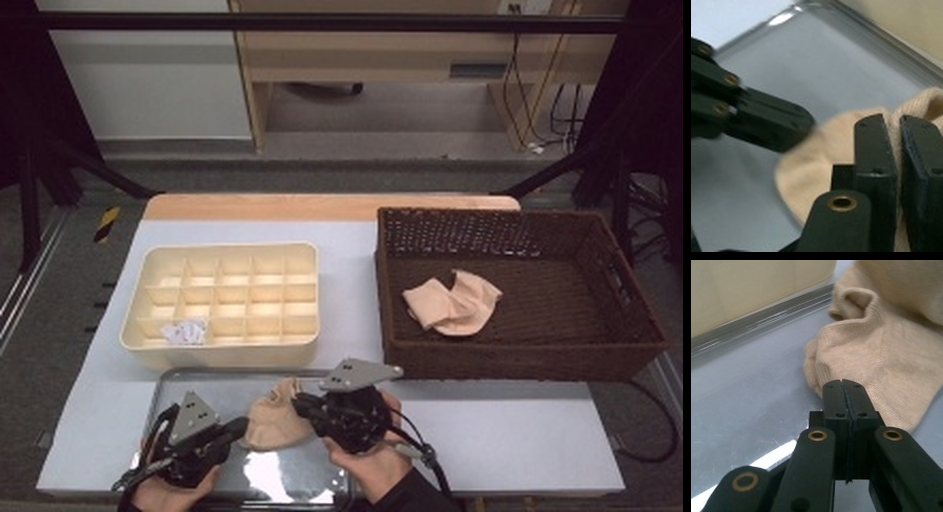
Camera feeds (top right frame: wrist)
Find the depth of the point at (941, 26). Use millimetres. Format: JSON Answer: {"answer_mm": 200}
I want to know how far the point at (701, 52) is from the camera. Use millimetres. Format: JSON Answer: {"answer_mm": 193}
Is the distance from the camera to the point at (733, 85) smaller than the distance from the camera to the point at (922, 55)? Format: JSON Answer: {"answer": true}
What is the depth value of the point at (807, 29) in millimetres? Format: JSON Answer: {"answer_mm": 297}
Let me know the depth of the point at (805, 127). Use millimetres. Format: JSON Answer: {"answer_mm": 187}
